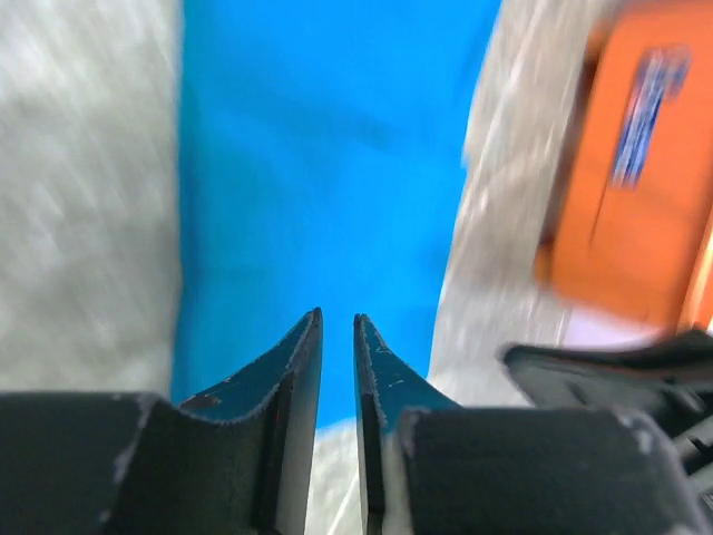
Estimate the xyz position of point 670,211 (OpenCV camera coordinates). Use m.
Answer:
(0.305, -0.057, 0.417)

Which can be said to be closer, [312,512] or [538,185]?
[312,512]

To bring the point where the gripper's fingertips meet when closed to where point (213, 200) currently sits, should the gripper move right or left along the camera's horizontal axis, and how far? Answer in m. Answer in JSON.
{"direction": "left", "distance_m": 0.064}

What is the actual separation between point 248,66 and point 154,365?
0.155 meters

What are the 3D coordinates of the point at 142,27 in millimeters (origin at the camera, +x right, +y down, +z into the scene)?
(-88, -100, 178)

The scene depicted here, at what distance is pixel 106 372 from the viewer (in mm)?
203

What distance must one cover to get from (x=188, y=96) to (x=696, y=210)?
44.2 cm

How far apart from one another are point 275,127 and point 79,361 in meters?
0.146

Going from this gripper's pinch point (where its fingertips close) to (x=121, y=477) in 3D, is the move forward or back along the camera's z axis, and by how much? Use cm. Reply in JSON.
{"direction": "back", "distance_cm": 11.5}

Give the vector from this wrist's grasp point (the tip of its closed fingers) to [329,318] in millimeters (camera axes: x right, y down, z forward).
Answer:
(-11, 14, 144)

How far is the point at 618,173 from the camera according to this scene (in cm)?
45.3

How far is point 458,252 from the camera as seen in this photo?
15.78 inches

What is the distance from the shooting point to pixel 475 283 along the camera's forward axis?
439mm

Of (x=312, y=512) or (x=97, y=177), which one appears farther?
(x=312, y=512)

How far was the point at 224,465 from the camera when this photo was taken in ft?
0.170

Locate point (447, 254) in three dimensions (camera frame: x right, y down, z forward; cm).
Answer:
(8.1, -1.4, 38.1)

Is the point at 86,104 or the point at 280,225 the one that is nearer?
the point at 86,104

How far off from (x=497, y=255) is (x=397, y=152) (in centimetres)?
21.1

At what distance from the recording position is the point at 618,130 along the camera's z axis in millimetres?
454

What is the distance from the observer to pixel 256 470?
0.065m

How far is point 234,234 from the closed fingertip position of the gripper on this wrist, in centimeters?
10.4

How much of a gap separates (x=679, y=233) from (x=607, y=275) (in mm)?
78

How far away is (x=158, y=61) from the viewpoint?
18.6 centimetres

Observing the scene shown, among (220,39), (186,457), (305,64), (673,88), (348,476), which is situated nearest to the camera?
(186,457)

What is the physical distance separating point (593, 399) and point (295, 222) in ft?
0.627

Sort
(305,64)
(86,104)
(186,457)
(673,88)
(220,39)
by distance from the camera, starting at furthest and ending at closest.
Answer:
1. (673,88)
2. (305,64)
3. (220,39)
4. (86,104)
5. (186,457)

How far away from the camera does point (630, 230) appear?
44.5 cm
